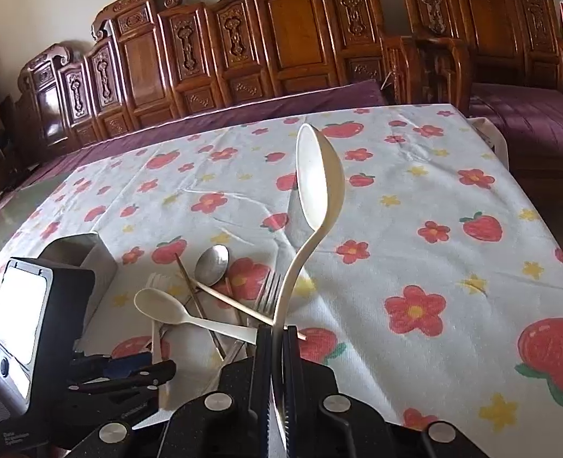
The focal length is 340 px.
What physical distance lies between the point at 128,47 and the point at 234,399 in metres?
1.684

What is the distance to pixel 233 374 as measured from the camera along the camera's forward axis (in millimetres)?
91

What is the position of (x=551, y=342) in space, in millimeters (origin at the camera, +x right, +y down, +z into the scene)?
(230, 90, 204)

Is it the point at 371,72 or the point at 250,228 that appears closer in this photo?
the point at 250,228

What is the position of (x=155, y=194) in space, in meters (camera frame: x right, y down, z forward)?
(-0.222, -0.064, 0.567)

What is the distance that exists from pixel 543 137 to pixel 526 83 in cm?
62.0

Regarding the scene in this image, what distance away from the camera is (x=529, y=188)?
70.3 centimetres

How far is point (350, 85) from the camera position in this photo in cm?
118.0

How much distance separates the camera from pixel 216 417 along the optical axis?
0.227 ft

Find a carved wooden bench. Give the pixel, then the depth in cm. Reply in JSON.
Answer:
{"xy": [278, 38], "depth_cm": 119.3}

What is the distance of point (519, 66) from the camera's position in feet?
3.256

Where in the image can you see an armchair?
(551, 102)

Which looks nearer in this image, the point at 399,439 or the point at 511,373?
the point at 399,439

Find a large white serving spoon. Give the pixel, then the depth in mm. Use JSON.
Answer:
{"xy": [323, 175], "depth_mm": 154}

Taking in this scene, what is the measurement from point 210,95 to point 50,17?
3.741 ft

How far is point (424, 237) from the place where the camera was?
33.8cm

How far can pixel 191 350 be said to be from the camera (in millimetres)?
289

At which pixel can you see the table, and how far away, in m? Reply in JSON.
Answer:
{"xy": [442, 212], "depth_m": 0.365}

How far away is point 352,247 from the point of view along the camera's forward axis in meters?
0.352

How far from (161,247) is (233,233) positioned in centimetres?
10.3

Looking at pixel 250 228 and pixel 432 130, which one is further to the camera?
pixel 432 130
